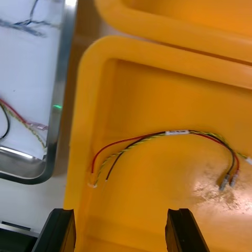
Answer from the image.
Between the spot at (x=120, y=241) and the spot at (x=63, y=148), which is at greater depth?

The spot at (x=120, y=241).

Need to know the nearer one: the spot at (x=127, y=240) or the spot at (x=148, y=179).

The spot at (x=148, y=179).

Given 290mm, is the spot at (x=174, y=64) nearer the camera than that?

Yes.

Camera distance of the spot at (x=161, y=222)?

Around 289mm.

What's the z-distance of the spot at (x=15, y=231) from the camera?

Around 323mm.

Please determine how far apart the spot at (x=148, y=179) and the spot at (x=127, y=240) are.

Around 115mm.

